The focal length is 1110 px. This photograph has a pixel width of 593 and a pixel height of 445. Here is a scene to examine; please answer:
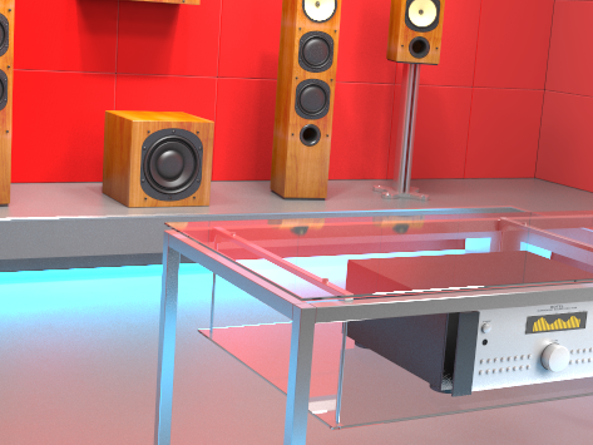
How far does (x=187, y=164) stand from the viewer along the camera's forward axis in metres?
4.65

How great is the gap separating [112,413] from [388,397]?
1.34 meters

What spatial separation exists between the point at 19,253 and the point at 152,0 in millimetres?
1312

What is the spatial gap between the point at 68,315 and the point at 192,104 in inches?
65.7

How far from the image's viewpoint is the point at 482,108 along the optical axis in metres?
6.04

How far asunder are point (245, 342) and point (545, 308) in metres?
0.56

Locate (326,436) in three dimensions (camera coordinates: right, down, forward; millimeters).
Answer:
(80, 564, 2925)

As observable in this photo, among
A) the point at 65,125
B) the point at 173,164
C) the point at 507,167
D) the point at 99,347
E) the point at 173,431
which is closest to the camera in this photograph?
the point at 173,431

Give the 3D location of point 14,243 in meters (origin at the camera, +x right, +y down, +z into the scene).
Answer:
(-1.06, 0.08, 4.18)

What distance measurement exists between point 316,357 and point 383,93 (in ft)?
12.6

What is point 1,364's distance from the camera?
10.9ft

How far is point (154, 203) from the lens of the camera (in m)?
4.60

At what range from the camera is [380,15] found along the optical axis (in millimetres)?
5629

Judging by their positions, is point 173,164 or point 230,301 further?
point 173,164

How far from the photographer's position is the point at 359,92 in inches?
223

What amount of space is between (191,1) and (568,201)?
213 centimetres

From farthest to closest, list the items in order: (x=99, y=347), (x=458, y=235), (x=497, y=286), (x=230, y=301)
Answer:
(x=230, y=301), (x=99, y=347), (x=458, y=235), (x=497, y=286)

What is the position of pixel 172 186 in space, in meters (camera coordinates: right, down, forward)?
(-0.51, -0.15, 4.62)

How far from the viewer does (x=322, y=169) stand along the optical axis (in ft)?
16.5

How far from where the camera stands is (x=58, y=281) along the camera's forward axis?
4.30 meters

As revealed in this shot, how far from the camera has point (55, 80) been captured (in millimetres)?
4930

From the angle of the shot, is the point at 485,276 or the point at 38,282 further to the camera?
the point at 38,282
